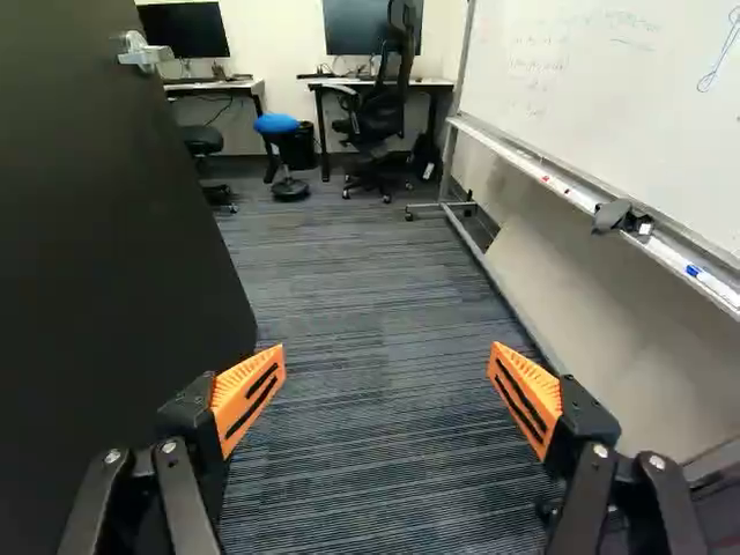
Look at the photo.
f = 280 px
[INFO] camera-nearest of the blue-topped stool at (276, 125) and the wheeled whiteboard at (600, 103): The wheeled whiteboard.
[INFO] depth to the surface at (331, 45): 220 centimeters.
[INFO] depth diff the black chair at (382, 115) - the silver handle at (143, 51): 151 centimeters.
[INFO] the surface at (520, 243) → the blue-topped stool at (276, 125) length: 180 centimeters.
[INFO] the surface at (417, 263) vs the surface at (497, 112) closest: The surface at (497, 112).
[INFO] the surface at (389, 232) depth value: 195 centimeters.
[INFO] measured depth of the surface at (457, 541): 74 centimeters.
[INFO] Distance (the silver handle at (143, 51), the wheeled whiteboard at (600, 103)): 114 centimeters.
